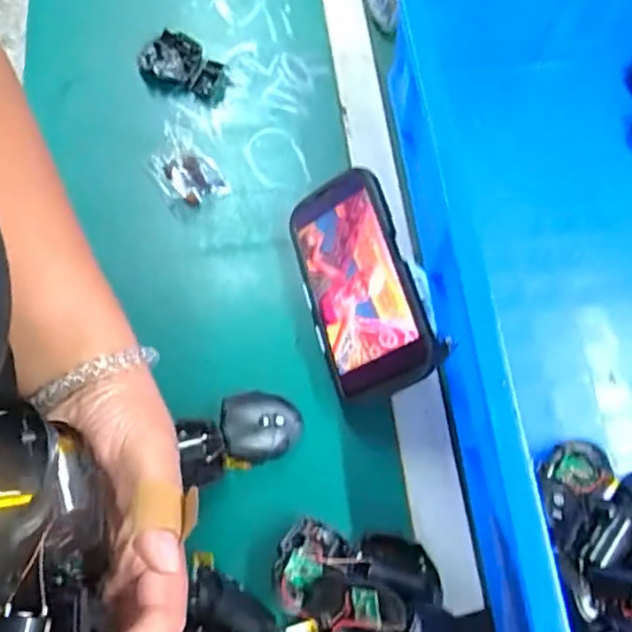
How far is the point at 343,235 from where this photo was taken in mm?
480

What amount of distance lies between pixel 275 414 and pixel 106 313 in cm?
19.5

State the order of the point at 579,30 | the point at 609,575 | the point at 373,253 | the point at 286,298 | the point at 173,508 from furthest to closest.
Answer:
1. the point at 579,30
2. the point at 286,298
3. the point at 373,253
4. the point at 609,575
5. the point at 173,508

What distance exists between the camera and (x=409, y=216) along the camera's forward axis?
56.0 cm

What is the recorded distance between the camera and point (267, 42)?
0.611 meters

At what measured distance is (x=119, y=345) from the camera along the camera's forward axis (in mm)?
288

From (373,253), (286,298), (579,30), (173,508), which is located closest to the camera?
(173,508)

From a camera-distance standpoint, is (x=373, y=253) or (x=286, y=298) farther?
(x=286, y=298)

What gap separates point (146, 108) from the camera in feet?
1.948

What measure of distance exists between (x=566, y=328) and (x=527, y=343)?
0.034 meters

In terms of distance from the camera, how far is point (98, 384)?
0.276m

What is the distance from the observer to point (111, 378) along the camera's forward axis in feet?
0.913

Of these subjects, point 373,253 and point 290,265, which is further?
point 290,265

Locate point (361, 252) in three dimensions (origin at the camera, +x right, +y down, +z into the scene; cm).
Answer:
(3.4, -4.8, 46.6)

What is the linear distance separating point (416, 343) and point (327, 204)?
137 millimetres

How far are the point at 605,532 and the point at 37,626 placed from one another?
1.086 ft

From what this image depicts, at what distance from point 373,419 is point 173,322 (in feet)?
0.594

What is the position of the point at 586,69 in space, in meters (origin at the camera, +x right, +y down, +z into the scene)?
(0.257, -0.234, 0.588)

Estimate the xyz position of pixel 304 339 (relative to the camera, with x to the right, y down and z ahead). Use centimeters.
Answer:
(-0.9, 1.9, 50.1)

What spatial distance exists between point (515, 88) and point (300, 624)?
19.49 inches

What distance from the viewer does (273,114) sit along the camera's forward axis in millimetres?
577

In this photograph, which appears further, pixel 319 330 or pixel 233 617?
pixel 319 330

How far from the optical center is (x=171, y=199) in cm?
54.5
